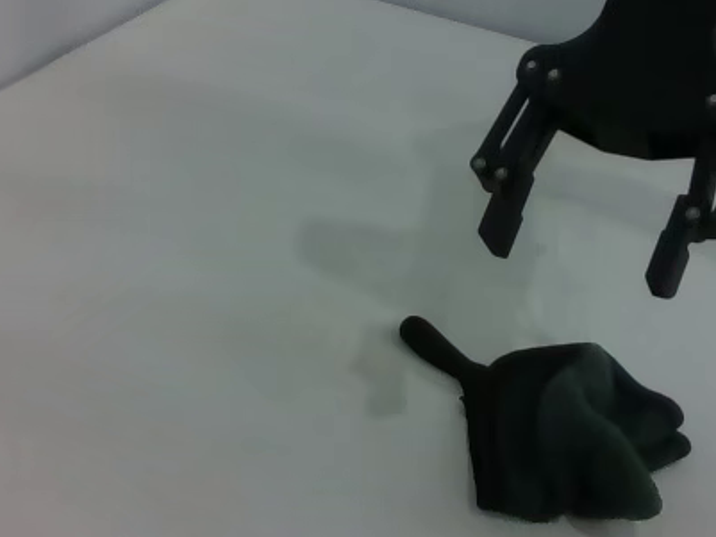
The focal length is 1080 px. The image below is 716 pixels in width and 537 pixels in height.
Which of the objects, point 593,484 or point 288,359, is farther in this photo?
point 288,359

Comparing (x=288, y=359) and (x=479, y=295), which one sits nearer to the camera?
(x=288, y=359)

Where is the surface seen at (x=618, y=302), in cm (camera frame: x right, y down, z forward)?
(13.7, 1.8, 56.8)

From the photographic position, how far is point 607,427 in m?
0.416

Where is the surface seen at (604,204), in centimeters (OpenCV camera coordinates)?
(15.0, -3.9, 66.2)

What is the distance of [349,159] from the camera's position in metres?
0.658

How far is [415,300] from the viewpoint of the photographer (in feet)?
1.770

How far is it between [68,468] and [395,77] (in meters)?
0.447

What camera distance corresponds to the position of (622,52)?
15.31 inches

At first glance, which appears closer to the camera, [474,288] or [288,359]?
[288,359]

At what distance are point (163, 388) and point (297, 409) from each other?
0.185 feet

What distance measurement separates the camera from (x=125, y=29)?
0.768m

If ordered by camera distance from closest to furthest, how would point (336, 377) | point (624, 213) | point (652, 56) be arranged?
1. point (652, 56)
2. point (336, 377)
3. point (624, 213)

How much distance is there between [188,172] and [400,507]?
0.271 metres

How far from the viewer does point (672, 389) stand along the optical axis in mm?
510

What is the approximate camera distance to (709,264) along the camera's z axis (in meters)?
0.620

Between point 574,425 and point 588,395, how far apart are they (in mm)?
22

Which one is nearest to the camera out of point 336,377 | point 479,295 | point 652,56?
point 652,56

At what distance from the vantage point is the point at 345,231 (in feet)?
1.923

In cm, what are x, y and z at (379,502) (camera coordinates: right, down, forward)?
(0.8, 9.1, 41.6)

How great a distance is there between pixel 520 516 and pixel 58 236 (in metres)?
0.266

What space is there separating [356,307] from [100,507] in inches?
6.93

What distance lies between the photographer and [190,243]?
0.551 m
